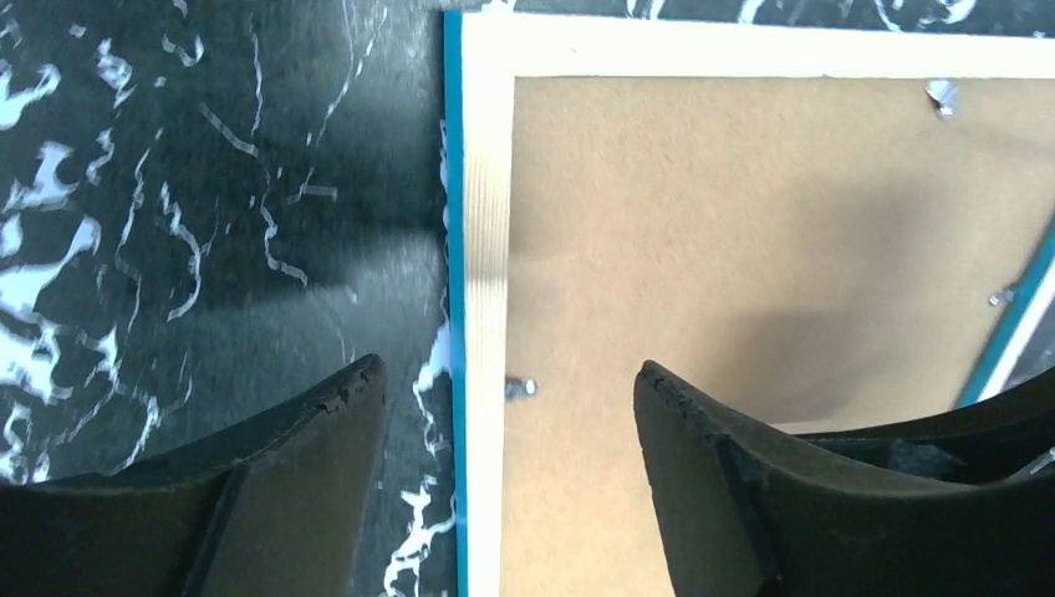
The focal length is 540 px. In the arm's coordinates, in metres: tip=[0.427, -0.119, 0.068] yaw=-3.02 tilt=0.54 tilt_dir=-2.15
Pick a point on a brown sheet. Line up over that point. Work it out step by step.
Brown sheet: pixel (774, 230)
Going straight down, the gripper lands at: (476, 316)
Gap right in the picture ≈ 0.127 m
Gap up in the picture ≈ 0.012 m
Picture right, in the arm's axes = (cos(yaw), sin(yaw)) = (cos(-3.02), sin(-3.02)) = (-0.993, -0.121)
Picture up, in the arm's axes = (-sin(yaw), cos(yaw)) = (0.121, -0.993)
Move = gap right × picture right + gap up × picture up = 0.127 × (-0.993, -0.121) + 0.012 × (0.121, -0.993) = (-0.125, -0.027) m
New position = tip + move = (0.427, -0.119) + (-0.125, -0.027) = (0.302, -0.146) m
Length of the move = √((-0.125)² + (-0.027)²) = 0.128 m
Lined up before moving (within 0.02 m)? 0.128 ≥ 0.02, so no
